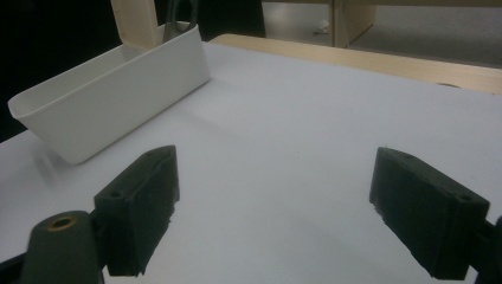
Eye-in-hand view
wondering how long the white tray is
10.1 inches
Tell me the distance from the viewpoint to the white tray.
13.0 inches
